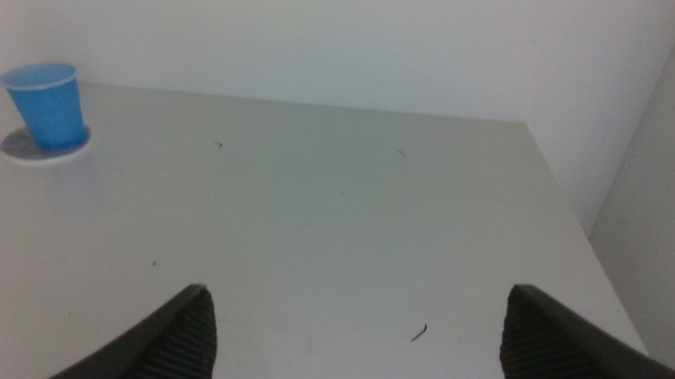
Prompt: Less than 30 cm between the lens and the cup at <46, 103>?
Response: no

Prompt: Less than 30 cm between the lens and the point at <421, 171>?
Response: no

Prompt: Less than 30 cm between the lens and the point at <621, 276>?
Response: no

Prompt: Less than 60 cm between the lens and the point at <326, 220>?
Response: yes

Prompt: Less than 40 cm between the lens and the point at <81, 332>?
Response: yes

Prompt: Less than 40 cm between the lens and the point at <63, 48>?
Response: no

Prompt: What is the distance between the camera and the point at <404, 28>?
Response: approximately 58.0 cm

